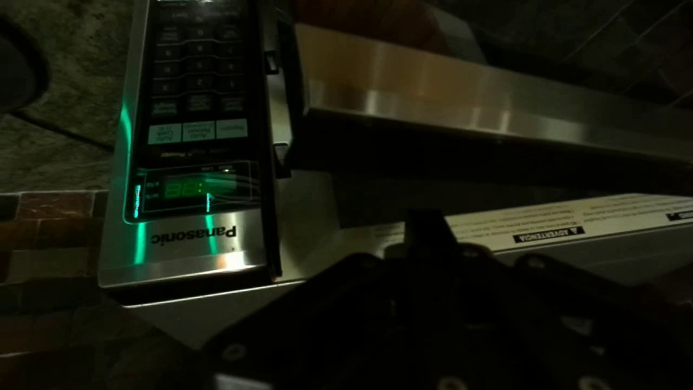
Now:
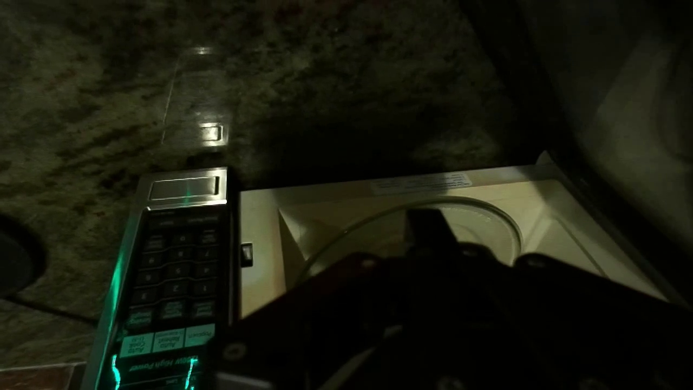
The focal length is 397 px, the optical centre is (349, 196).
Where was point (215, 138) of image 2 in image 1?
out of view
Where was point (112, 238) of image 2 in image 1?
[117, 49]
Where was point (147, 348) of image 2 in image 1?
[177, 137]
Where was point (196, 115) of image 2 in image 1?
out of view
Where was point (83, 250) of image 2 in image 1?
[86, 62]
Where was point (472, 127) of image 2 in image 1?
out of view
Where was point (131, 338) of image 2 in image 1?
[157, 127]
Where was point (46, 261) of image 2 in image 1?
[48, 73]
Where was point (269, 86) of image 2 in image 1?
out of view
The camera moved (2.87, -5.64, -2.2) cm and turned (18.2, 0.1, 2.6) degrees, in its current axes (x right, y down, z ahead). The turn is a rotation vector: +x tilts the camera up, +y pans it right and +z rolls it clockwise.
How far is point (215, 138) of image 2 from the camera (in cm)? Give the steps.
In image 1: out of view, so can't triangulate
Depth ≈ 42.6 cm
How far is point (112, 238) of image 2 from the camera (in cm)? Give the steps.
In image 1: (117, 49)
Lens distortion: small
With the camera's turn undone = (117, 49) rotated by (-18.2, -0.1, -2.6) degrees = (126, 191)
Parallax in y = 191 - 238 = -47 px
Pixels from centre = 191 - 196 = -5 px
Depth = (focal length · move down - pixels from centre · move ahead) / parallax = (397 · (-5.64) - (-5) · (-2.2)) / (-47) = (-2239.08 - 11) / (-47) = -2250.08 / (-47) = 47.9 cm
